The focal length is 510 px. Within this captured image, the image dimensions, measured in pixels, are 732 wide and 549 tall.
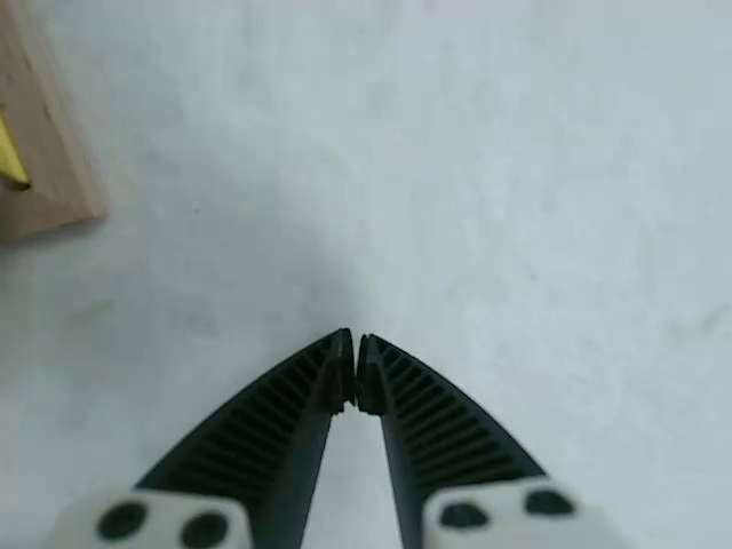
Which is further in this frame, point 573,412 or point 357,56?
point 573,412

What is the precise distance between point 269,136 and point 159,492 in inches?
2.86

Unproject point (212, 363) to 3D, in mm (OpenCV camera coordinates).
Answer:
(-41, 22, 128)

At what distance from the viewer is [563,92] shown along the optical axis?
11.0 cm

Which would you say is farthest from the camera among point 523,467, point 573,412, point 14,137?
point 573,412

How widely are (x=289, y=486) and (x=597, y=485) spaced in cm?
9.4

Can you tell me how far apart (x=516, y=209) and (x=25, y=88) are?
106 mm

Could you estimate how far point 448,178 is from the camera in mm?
116

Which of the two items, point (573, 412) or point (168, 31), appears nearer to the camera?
point (168, 31)

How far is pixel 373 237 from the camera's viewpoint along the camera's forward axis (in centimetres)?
11.9

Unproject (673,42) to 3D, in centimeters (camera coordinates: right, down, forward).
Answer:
(6.2, -4.9, 10.8)

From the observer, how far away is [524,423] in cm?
13.4

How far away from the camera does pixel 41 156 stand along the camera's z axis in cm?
10.7

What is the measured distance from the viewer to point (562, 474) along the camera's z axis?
13.9 cm

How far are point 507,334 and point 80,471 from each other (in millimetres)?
117

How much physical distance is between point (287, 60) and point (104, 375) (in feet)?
0.289

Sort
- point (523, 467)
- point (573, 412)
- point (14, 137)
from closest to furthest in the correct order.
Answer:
point (523, 467) < point (14, 137) < point (573, 412)

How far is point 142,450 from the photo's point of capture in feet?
0.443

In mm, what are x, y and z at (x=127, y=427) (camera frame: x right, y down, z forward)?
(-64, 39, 133)

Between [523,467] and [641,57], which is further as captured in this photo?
[641,57]

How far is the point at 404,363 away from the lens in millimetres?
112

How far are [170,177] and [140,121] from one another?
0.043ft

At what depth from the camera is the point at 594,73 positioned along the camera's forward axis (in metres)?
0.110
